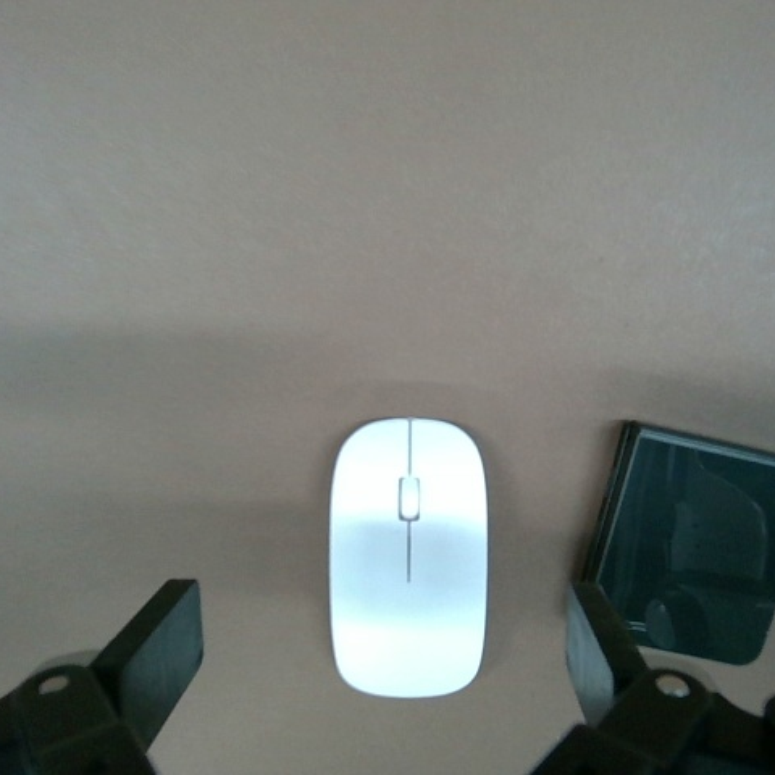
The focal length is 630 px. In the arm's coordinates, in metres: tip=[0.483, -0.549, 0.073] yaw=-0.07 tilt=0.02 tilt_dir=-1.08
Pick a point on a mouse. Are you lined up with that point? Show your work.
Mouse: at (407, 491)
Going straight down, the gripper lands at: (393, 555)
Gap right in the picture ≈ 0.005 m
Gap up in the picture ≈ 0.022 m
Picture right, in the arm's axes = (cos(yaw), sin(yaw)) = (cos(-0.07), sin(-0.07)) = (0.998, -0.070)
Picture up, in the arm's axes = (-sin(yaw), cos(yaw)) = (0.070, 0.998)
Move = gap right · picture right + gap up · picture up = 0.005 · (0.998, -0.070) + 0.022 · (0.070, 0.998) = (0.007, 0.022) m
New position = tip + move = (0.483, -0.549) + (0.007, 0.022) = (0.490, -0.527) m
Distance to move = √(0.007² + 0.022²) = 0.023 m
Lined up (within 0.02 m)? 0.023 ≥ 0.02, so no
